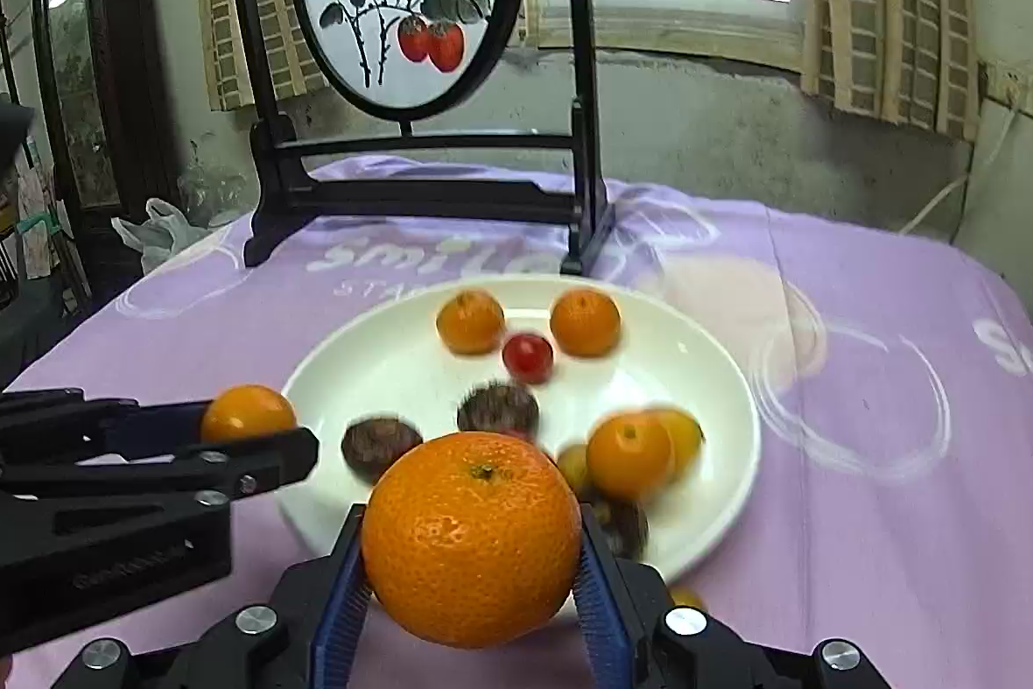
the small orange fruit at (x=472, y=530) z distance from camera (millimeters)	95
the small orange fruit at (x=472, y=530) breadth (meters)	0.04
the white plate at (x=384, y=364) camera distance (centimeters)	35
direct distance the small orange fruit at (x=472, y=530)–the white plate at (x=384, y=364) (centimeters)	26
